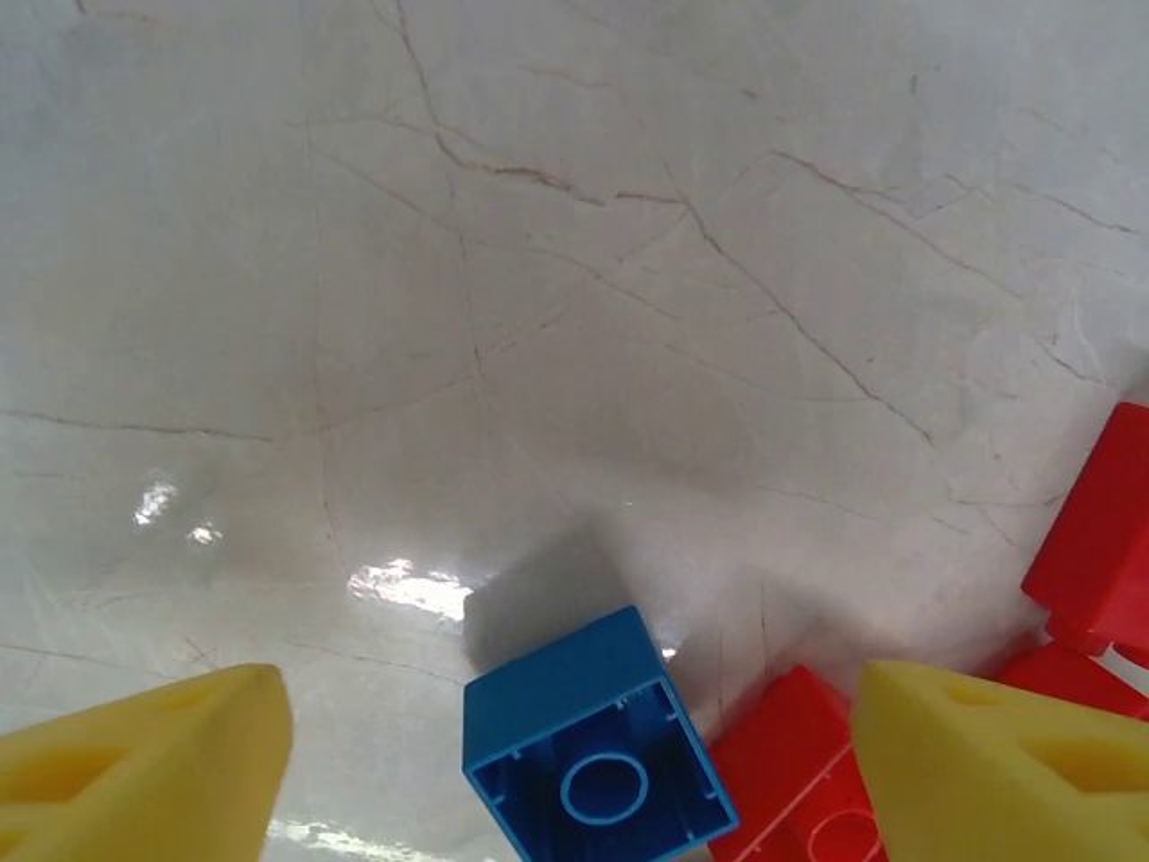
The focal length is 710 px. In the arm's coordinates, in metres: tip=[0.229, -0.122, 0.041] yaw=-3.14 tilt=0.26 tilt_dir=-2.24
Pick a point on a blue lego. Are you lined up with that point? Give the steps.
Blue lego: at (584, 755)
Going straight down, the gripper lands at: (542, 604)
Gap right in the image ~ 0.003 m
Gap up in the image ~ -0.014 m
Image right, in the arm's axes = (cos(yaw), sin(yaw)) = (cos(-3.14), sin(-3.14)) = (-1.000, -0.002)
Image up, in the arm's axes = (-sin(yaw), cos(yaw)) = (0.002, -1.000)
Move = gap right * image right + gap up * image up = 0.003 * (-1.000, -0.002) + (-0.014) * (0.002, -1.000) = (-0.003, 0.014) m
New position = tip + move = (0.229, -0.122) + (-0.003, 0.014) = (0.226, -0.108) m
Distance to move = sqrt((-0.003)**2 + 0.014**2) = 0.014 m
Lined up (within 0.02 m)? 0.014 < 0.02, so yes
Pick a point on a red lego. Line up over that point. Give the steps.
Red lego: at (1087, 575)
Going straight down, the gripper lands at: (542, 604)
Gap right in the image ~ 0.092 m
Gap up in the image ~ 0.004 m
Image right, in the arm's axes = (cos(yaw), sin(yaw)) = (cos(-3.14), sin(-3.14)) = (-1.000, -0.002)
Image up, in the arm's axes = (-sin(yaw), cos(yaw)) = (0.002, -1.000)
Move = gap right * image right + gap up * image up = 0.092 * (-1.000, -0.002) + 0.004 * (0.002, -1.000) = (-0.092, -0.004) m
New position = tip + move = (0.229, -0.122) + (-0.092, -0.004) = (0.137, -0.126) m
Distance to move = sqrt((-0.092)**2 + (-0.004)**2) = 0.092 m
Lined up to begin with (within 0.02 m)? 0.092 >= 0.02, so no
